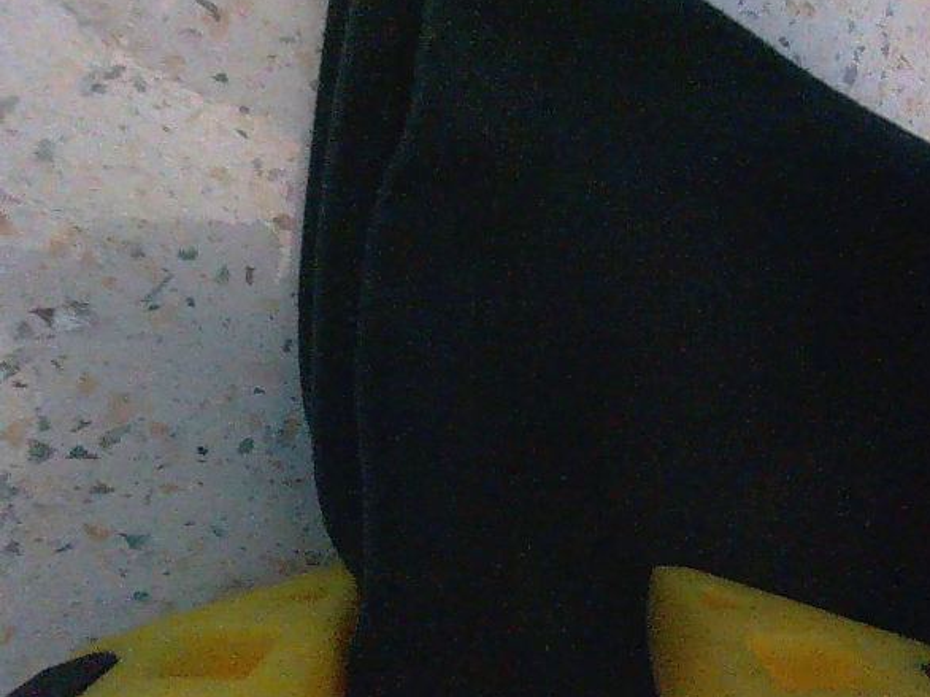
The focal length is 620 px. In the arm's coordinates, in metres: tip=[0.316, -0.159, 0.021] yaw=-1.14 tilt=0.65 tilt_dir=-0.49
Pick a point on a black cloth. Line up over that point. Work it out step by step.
Black cloth: pixel (646, 307)
Spot straight below the gripper: (493, 579)
Gap right in the picture: about 0.032 m
Gap up in the picture: about 0.044 m
Picture right, in the arm's axes = (cos(yaw), sin(yaw)) = (cos(-1.14), sin(-1.14)) = (0.418, -0.909)
Picture up, in the arm's axes = (-sin(yaw), cos(yaw)) = (0.909, 0.418)
Move = gap right * picture right + gap up * picture up = 0.032 * (0.418, -0.909) + 0.044 * (0.909, 0.418) = (0.053, -0.011) m
New position = tip + move = (0.316, -0.159) + (0.053, -0.011) = (0.369, -0.170) m
Length of the move = sqrt(0.053^2 + (-0.011)^2) = 0.054 m
Lined up already (within 0.02 m)? 0.054 >= 0.02, so no
